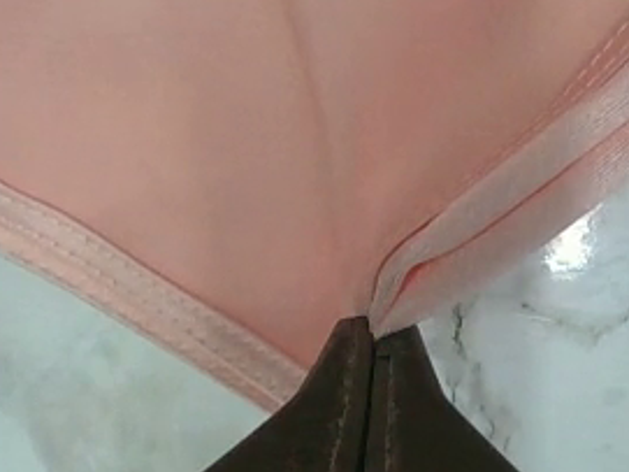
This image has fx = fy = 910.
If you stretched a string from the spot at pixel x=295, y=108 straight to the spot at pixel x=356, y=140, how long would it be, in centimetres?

1.2 centimetres.

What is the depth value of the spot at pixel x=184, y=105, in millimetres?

171 millimetres.

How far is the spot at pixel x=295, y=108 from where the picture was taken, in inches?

6.6 inches.

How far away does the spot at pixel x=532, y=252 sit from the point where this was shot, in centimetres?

17.3 centimetres.

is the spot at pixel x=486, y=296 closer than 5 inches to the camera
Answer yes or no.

No.

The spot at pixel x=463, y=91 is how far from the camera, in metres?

0.160 metres.

